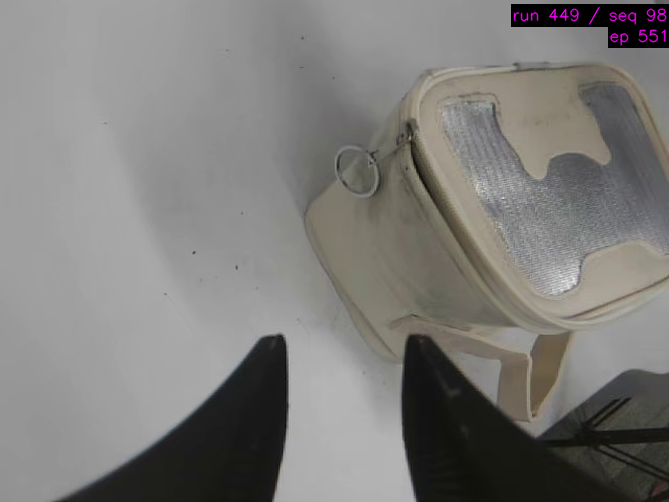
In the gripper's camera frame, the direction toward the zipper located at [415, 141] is up.
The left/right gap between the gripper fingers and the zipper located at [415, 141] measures thirty-five millimetres to the right.
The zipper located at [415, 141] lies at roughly two hundred forty-three millimetres from the camera.
